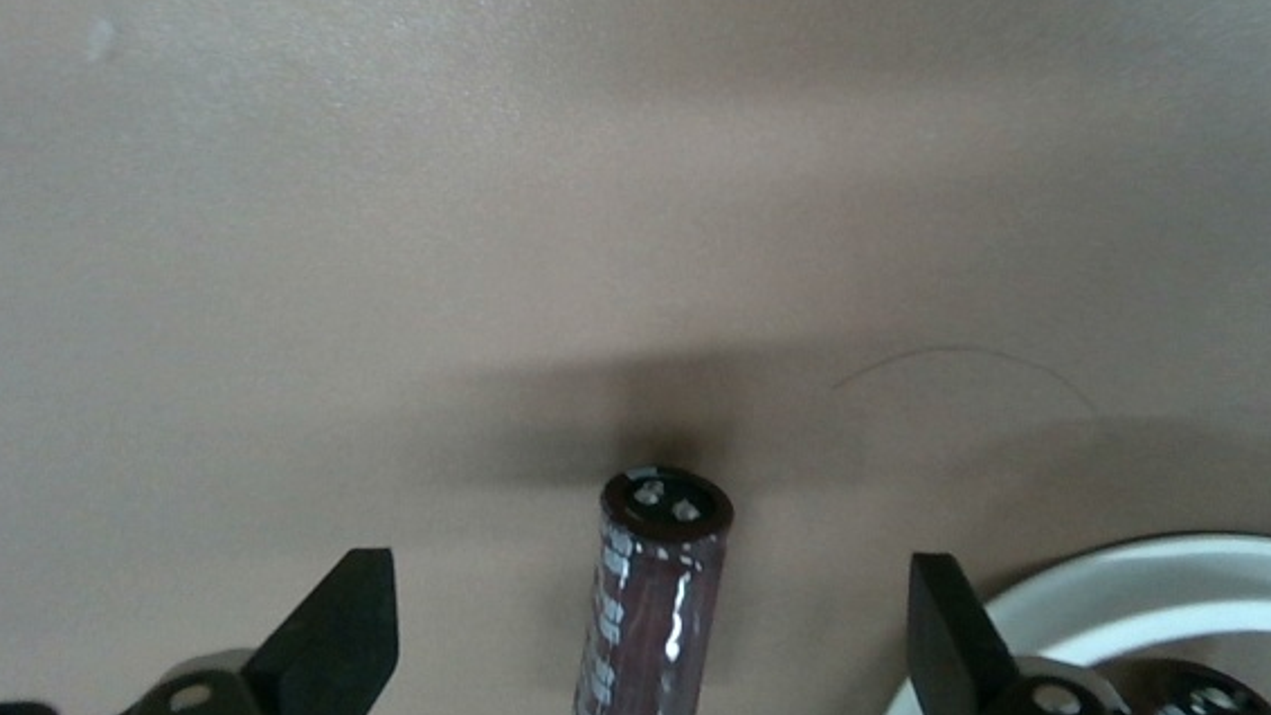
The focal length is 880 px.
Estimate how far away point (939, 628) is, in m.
0.129
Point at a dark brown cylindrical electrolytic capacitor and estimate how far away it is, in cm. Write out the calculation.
Position in the image: (666, 518)
Endpoints: (595, 609), (709, 624)
Apparent size = √((709 - 595)² + (624 - 609)²) = 115 px
Actual size ≈ 2.5 cm
Depth = focal length × actual size / apparent size = 880 × 2.5 / 115 = 19.1 cm
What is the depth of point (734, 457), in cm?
20.6
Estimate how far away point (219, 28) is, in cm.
18.1
